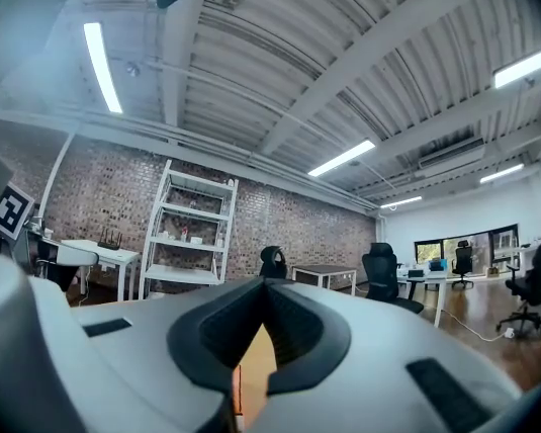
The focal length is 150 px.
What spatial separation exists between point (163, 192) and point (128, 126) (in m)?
1.197

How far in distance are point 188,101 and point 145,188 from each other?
1483mm

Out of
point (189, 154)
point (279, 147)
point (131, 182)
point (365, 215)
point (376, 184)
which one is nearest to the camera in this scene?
point (131, 182)

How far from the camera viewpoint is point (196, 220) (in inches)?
90.27

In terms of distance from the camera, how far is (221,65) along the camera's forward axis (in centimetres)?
117.2

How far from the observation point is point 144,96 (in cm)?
144.4

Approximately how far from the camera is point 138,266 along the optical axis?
1.756 meters

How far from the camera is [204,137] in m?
1.959

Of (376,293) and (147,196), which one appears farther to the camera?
(147,196)

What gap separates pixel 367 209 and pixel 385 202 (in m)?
0.660

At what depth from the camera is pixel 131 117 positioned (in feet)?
4.676

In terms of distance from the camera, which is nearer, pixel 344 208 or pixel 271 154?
pixel 271 154

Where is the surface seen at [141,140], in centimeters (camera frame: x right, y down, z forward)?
(-218.9, -123.5, 188.2)

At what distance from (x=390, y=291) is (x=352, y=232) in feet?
10.136

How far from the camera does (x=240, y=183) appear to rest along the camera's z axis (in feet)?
9.075

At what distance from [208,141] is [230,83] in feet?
2.919

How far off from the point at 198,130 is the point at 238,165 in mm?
984

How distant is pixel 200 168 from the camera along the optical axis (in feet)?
7.961

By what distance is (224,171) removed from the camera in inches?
103.22

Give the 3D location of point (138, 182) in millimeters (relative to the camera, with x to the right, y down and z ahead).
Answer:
(-2065, -478, 1870)

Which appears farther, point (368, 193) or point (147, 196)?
point (368, 193)

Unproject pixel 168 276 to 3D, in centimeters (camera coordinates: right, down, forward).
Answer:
(-115.5, 71.8, 151.3)

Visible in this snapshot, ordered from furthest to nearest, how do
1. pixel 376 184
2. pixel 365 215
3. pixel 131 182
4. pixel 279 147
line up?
pixel 365 215 > pixel 376 184 > pixel 279 147 > pixel 131 182
